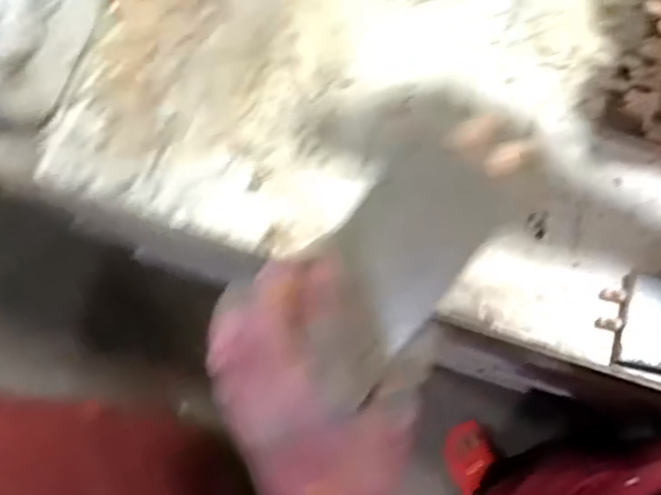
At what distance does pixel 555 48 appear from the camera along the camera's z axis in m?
0.526

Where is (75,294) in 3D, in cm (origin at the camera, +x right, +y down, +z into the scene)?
(-54.7, 11.2, 165.4)

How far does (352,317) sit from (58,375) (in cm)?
142.7

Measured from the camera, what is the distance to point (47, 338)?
1.633m

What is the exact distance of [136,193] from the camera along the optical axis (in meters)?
0.557

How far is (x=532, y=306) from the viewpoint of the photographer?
1.561ft

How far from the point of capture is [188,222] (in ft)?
1.777

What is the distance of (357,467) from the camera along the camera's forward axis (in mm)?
342

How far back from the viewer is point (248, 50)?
1.887 feet

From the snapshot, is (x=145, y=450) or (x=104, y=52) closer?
(x=104, y=52)

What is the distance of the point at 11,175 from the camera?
0.597m

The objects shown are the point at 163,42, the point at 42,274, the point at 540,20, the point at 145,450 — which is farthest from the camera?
the point at 42,274

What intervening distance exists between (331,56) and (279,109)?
0.058m

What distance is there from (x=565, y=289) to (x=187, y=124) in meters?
0.316

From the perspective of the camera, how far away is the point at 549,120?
19.87 inches

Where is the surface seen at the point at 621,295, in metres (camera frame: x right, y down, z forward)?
(0.208, 0.034, 0.457)

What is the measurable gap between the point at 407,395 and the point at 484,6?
1.109 feet

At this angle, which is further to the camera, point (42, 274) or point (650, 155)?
point (42, 274)

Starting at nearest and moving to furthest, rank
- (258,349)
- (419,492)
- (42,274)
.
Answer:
(258,349), (419,492), (42,274)

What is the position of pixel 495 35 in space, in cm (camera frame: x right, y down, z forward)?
(13.3, -16.6, 53.7)

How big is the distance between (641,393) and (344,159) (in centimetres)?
27.6

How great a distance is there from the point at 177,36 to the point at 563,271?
359mm

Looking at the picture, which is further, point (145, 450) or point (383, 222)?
point (145, 450)
